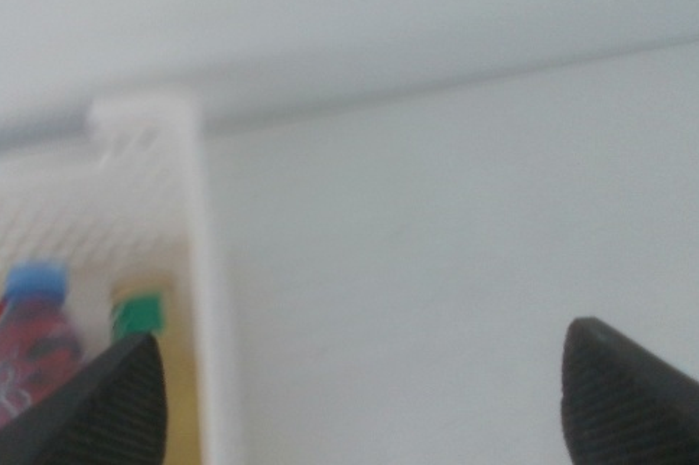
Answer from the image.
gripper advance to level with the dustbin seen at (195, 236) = 0.192 m.
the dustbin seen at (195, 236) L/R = Left.
